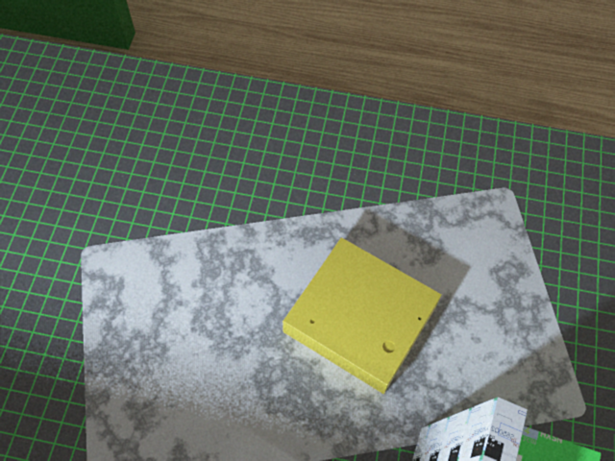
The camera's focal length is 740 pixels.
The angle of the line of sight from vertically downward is 27°.
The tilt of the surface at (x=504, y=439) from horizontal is 12°.
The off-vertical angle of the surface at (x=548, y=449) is 90°.
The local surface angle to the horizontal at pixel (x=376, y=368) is 0°.
